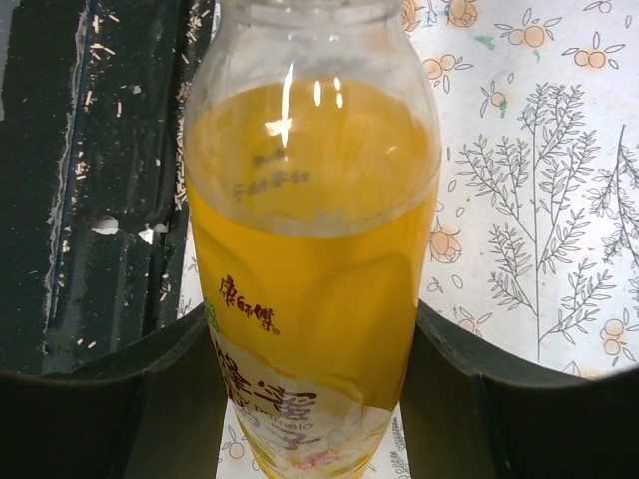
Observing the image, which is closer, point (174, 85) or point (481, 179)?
point (481, 179)

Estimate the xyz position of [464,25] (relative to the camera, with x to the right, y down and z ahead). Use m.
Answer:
(0.086, -0.130, 0.231)

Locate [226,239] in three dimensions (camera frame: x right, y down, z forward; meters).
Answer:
(-0.017, -0.001, 0.072)

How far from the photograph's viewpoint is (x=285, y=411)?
98 millimetres

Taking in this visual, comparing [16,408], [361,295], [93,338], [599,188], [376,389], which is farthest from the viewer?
[93,338]

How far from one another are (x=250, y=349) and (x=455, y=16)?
0.778ft

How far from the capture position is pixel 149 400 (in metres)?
0.067

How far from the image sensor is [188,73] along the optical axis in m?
0.265

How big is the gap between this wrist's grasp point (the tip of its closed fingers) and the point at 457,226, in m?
0.111

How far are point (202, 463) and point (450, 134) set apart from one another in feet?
0.670

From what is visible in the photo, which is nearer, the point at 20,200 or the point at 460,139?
the point at 460,139

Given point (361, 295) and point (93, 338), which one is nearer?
point (361, 295)

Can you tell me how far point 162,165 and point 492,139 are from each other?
203 mm

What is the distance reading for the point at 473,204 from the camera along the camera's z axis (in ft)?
0.726

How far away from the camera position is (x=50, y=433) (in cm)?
4.8

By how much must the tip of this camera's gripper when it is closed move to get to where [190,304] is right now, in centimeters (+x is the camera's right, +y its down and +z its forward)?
(-7.6, 1.7, 8.6)

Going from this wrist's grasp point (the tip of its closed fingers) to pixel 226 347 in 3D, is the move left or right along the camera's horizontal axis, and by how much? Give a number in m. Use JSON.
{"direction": "left", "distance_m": 0.021}

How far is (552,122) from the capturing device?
220 mm

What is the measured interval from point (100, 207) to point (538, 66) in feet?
0.921

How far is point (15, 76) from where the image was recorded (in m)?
0.263

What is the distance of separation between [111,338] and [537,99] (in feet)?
0.959

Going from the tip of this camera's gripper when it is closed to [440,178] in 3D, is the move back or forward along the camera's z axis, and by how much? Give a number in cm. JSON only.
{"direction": "forward", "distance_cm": 7.6}

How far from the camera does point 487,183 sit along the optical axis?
22.1cm

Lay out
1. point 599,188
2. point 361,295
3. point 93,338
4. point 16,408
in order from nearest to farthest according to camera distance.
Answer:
1. point 16,408
2. point 361,295
3. point 599,188
4. point 93,338

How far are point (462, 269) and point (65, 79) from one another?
0.281 meters

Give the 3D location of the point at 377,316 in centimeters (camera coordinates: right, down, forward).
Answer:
(1.2, 1.5, 8.3)

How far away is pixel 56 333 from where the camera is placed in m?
0.245
